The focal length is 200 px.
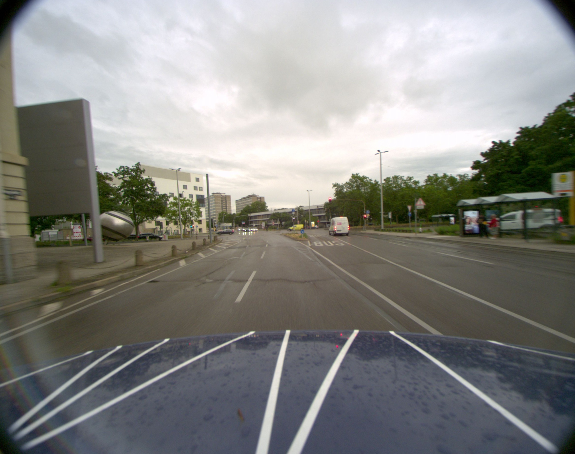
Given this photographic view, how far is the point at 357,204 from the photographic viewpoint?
53.9 m

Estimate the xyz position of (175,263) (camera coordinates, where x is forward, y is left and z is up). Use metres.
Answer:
(10.76, 6.05, -1.81)

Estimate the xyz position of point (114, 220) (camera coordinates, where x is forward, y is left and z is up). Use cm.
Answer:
(1904, 1639, 79)

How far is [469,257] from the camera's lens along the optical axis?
9.38 meters

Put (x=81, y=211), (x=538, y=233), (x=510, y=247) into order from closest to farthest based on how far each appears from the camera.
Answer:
(x=81, y=211), (x=510, y=247), (x=538, y=233)

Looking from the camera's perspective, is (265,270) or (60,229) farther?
(60,229)

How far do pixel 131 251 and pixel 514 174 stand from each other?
52.2 meters

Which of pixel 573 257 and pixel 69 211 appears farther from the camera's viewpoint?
pixel 69 211

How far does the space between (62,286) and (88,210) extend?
5.90 meters

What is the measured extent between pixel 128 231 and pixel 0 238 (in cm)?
1569

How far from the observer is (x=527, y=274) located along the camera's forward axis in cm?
634

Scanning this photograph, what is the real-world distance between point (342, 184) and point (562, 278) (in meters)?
54.7

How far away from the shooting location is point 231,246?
19.7m

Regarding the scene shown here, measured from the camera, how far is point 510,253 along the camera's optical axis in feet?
31.8

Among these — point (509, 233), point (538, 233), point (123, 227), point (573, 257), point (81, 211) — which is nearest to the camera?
point (573, 257)

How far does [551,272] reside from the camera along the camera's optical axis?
6401 millimetres

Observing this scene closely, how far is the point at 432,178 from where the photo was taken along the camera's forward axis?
250 ft

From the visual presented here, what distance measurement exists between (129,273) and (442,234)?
76.1 ft

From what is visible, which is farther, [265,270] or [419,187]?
[419,187]

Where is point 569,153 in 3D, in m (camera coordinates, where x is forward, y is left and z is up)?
(26.18, -36.39, 9.83)

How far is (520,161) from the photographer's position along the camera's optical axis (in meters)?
30.5

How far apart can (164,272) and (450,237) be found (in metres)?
21.1

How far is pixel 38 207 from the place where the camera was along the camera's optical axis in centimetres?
1018
